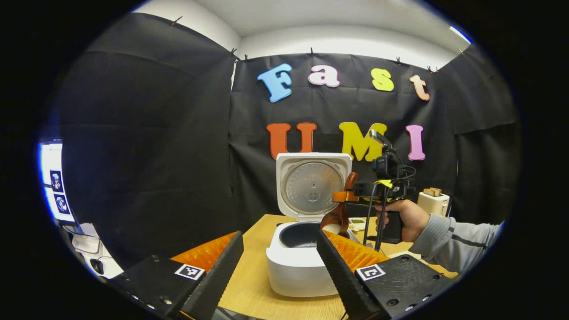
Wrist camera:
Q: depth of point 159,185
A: 558 millimetres
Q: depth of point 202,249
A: 92 millimetres
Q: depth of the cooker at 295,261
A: 231 millimetres
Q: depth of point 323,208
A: 482 millimetres
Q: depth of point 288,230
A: 427 millimetres
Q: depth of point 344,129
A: 953 millimetres
